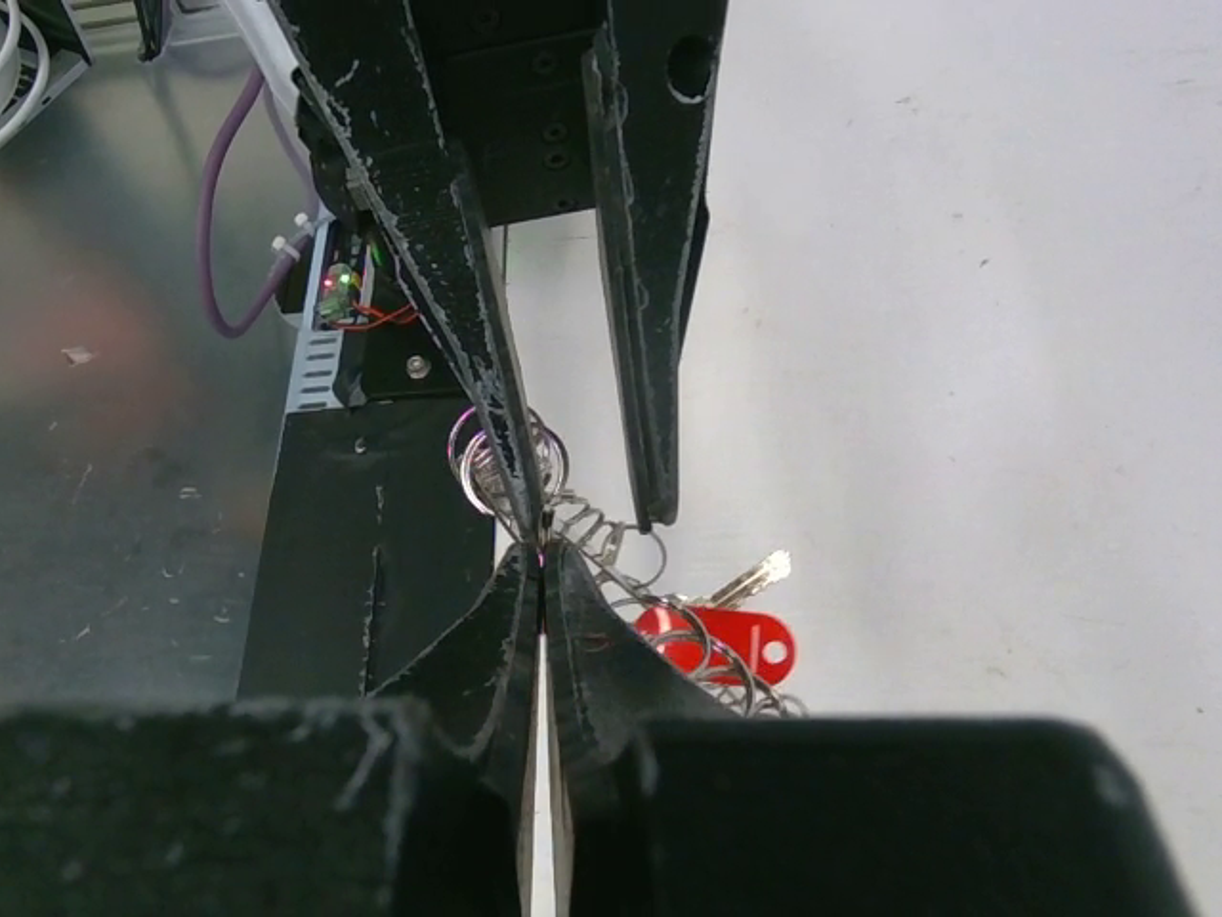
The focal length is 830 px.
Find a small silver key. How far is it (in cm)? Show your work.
Location: (772, 572)
Edges: (718, 606), (789, 558)
Size in the image = √((789 - 718)² + (606 - 558)²) = 86 px
True size ≈ 4.2 cm
Depth = focal length · true size / size in the image = 830 · 4.2 / 86 = 40.5 cm
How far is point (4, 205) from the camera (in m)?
0.610
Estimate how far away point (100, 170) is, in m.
0.610
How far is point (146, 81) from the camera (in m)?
0.652
